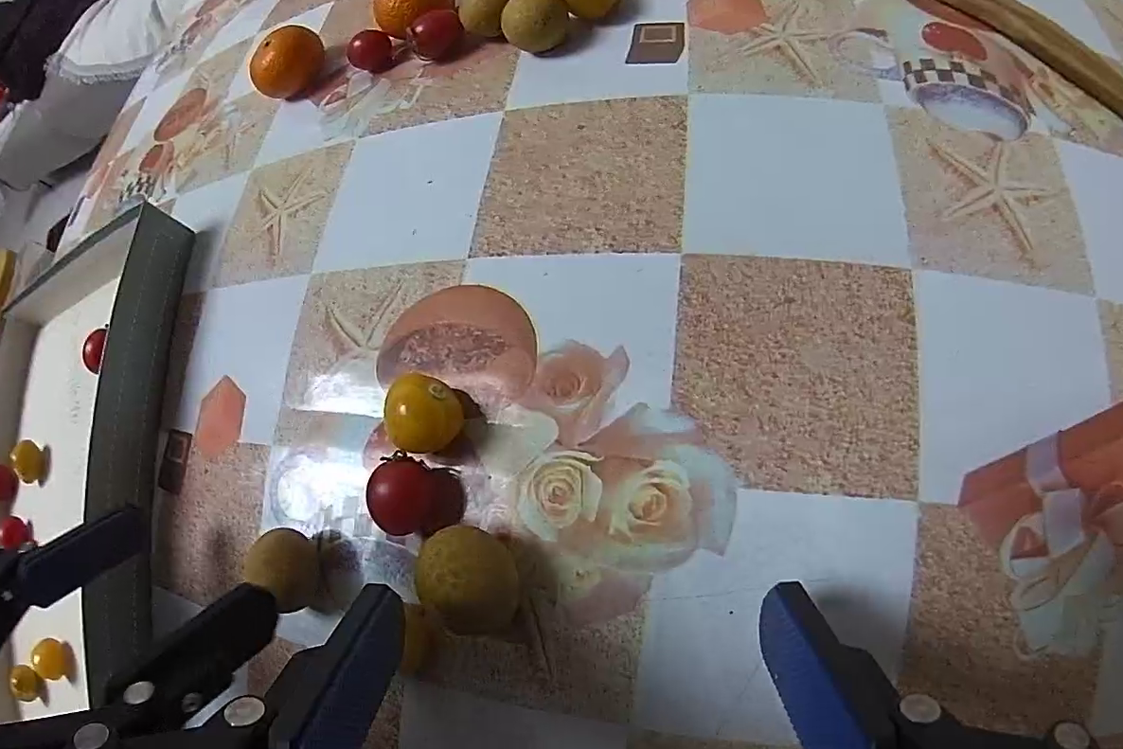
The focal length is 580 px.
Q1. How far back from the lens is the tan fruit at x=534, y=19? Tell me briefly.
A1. 170 mm, roughly.

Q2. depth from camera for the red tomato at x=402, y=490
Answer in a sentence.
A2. The depth is 148 mm.

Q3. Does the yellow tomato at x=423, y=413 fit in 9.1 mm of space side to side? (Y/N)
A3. N

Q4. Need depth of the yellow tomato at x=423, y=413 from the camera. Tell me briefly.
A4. About 149 mm from the camera.

